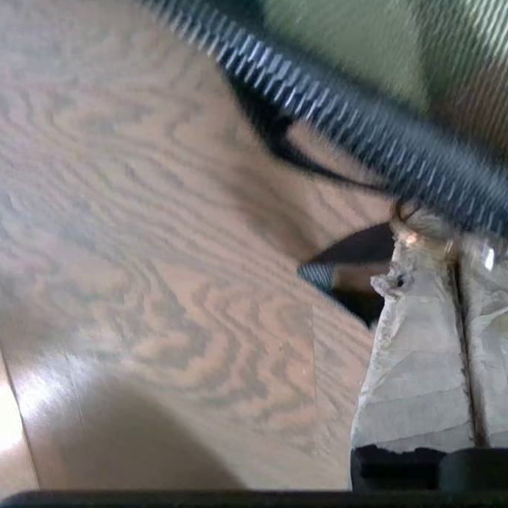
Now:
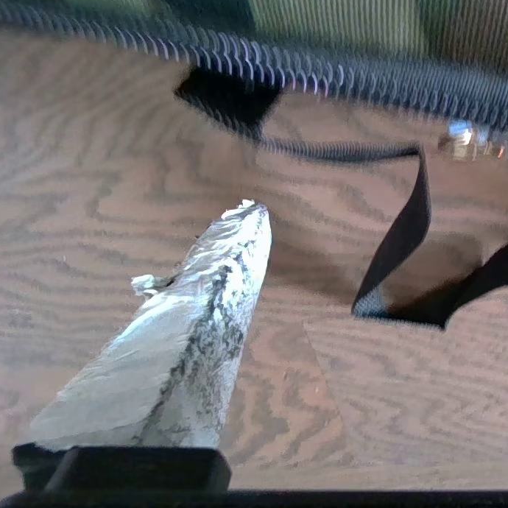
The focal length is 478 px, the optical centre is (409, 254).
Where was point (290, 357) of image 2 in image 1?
[291, 332]
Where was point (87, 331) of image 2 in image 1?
[129, 236]
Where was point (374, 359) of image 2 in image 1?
[365, 366]
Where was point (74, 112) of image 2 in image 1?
[183, 38]
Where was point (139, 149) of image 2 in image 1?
[225, 90]
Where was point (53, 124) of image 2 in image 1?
[163, 43]
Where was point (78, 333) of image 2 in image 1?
[122, 234]
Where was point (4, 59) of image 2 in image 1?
out of view
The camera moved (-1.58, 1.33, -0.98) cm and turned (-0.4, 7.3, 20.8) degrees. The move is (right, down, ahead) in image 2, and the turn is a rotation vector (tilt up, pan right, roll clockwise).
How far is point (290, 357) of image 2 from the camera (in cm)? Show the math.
Same point in image 1: (291, 332)
Lens distortion: small
Without the rotation = (291, 332) rotated by (0.4, -7.3, -20.8) degrees = (262, 381)
Parallax in x = 262 - 290 = -28 px
Pixels from centre = 262 - 409 = -147 px
Depth = (focal length × move right - pixels from centre × move ahead) / parallax = (478 × (-1.58) - (-147) × (-0.98)) / (-28) = (-755.24 - 144.06) / (-28) = -899.3 / (-28) = 32.1 cm
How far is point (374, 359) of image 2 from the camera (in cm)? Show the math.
Same point in image 1: (365, 366)
Lens distortion: small
Without the rotation = (365, 366) rotated by (0.4, -7.3, -20.8) degrees = (347, 384)
Parallax in x = 347 - 374 = -27 px
Pixels from centre = 347 - 409 = -62 px
Depth = (focal length × move right - pixels from centre × move ahead) / parallax = (478 × (-1.58) - (-62) × (-0.98)) / (-27) = (-755.24 - 60.76) / (-27) = -816 / (-27) = 30.2 cm
